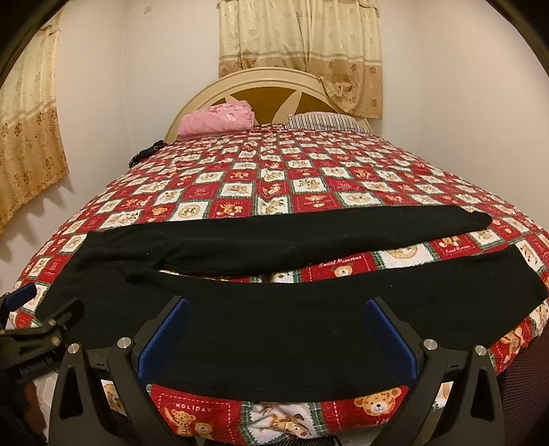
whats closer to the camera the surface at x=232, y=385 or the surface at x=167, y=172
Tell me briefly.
The surface at x=232, y=385.

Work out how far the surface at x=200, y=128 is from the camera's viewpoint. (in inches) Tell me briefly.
Close to 51.7 inches.

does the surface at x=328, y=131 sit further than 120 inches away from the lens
no

